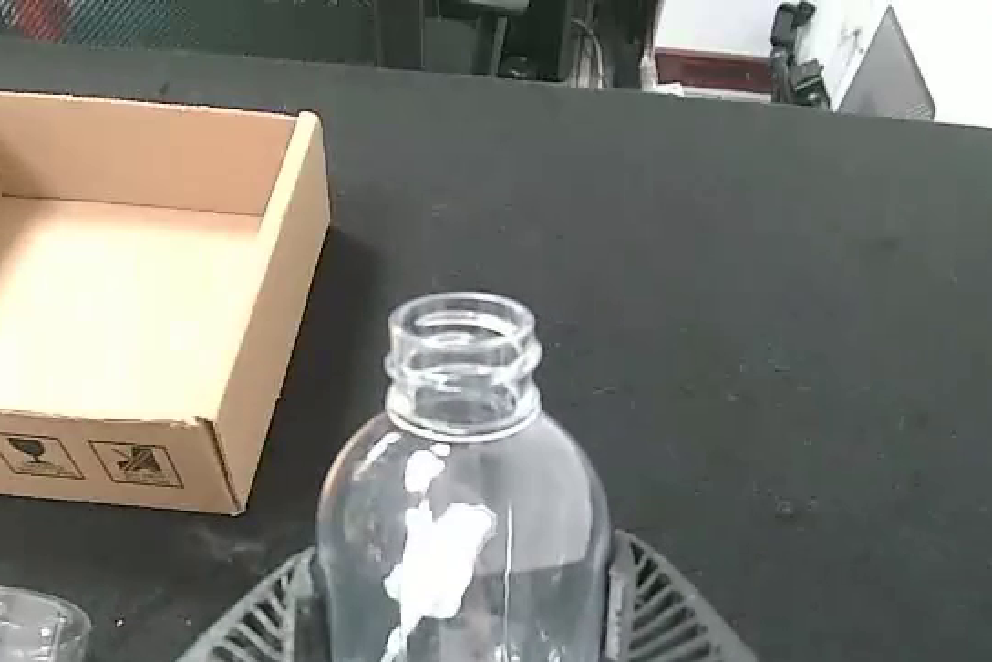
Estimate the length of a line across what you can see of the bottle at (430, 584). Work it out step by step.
Real size ≈ 3.8 cm
Opposite edges: (325, 584), (604, 584)
Size in the image = 604 - 325 = 279 px
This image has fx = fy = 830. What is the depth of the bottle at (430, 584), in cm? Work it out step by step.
Depth = focal length · real size / size in the image = 830 · 3.8 / 279 = 11.3 cm
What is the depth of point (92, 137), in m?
0.326
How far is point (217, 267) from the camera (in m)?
0.324
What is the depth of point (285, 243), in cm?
27.2
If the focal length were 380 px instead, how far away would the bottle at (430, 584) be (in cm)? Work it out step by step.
Depth = focal length · real size / size in the image = 380 · 3.8 / 279 = 5.2 cm
